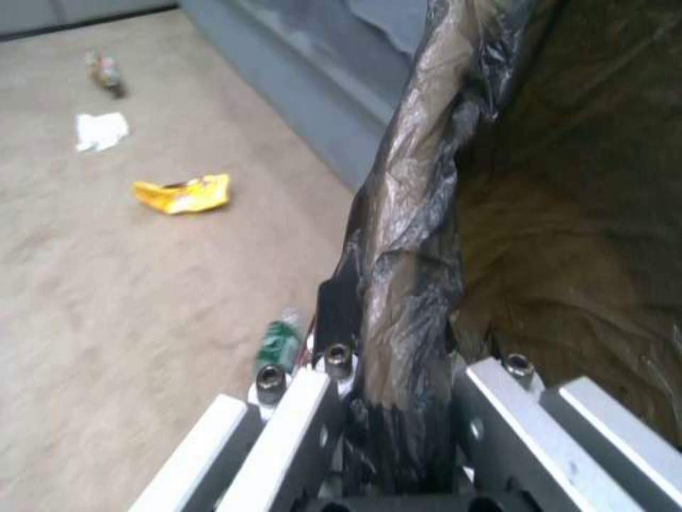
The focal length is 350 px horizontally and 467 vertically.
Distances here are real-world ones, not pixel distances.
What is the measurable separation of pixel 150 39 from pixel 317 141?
70.1 cm

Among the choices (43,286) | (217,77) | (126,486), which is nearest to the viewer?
(126,486)

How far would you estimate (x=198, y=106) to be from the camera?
900mm

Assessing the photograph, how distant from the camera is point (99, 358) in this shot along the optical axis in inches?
19.39

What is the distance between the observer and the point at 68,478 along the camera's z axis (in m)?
0.41

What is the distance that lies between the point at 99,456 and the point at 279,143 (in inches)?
23.29

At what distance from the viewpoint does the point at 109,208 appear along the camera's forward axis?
0.66 m

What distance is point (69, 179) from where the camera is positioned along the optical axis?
0.71 m

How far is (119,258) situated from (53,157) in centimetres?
35.4

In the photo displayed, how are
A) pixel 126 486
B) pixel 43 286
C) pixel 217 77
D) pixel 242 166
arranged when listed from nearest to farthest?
1. pixel 126 486
2. pixel 43 286
3. pixel 242 166
4. pixel 217 77

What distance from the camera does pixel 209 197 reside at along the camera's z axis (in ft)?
2.24

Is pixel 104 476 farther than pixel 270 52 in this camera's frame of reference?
No

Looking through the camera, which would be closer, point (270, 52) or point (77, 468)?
point (77, 468)

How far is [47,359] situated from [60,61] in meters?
0.85

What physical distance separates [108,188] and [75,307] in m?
0.23

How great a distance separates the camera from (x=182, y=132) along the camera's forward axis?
82.6cm

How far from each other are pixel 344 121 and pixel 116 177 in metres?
0.48

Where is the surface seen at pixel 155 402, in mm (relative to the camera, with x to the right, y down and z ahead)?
(-246, 139, 466)

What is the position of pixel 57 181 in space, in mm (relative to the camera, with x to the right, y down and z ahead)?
(-575, -125, 709)

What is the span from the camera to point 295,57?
0.76m

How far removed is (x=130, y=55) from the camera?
3.422 feet

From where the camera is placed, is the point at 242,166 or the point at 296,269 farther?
the point at 242,166

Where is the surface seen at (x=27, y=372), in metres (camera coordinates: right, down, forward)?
(-0.421, 0.111, 0.470)
